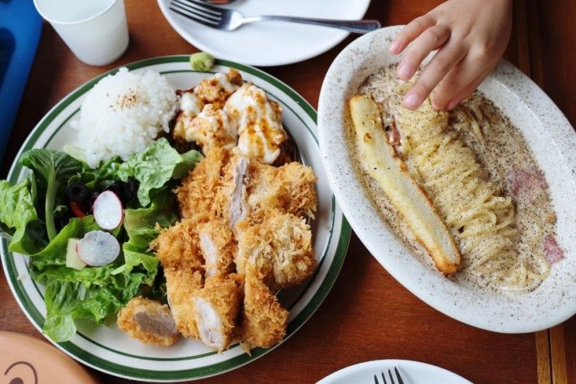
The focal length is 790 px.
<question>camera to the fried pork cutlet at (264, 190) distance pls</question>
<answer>The fried pork cutlet at (264, 190) sits about 63.9 cm away.</answer>
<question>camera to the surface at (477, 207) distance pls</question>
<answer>The surface at (477, 207) sits about 61.1 cm away.</answer>
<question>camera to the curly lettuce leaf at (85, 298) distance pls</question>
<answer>The curly lettuce leaf at (85, 298) sits about 62.3 cm away.</answer>
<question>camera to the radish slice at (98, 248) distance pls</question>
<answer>The radish slice at (98, 248) sits about 62.8 cm away.</answer>
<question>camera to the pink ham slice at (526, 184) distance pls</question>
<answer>The pink ham slice at (526, 184) sits about 63.4 cm away.</answer>
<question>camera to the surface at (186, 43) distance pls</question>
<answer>The surface at (186, 43) sits about 73.7 cm away.</answer>
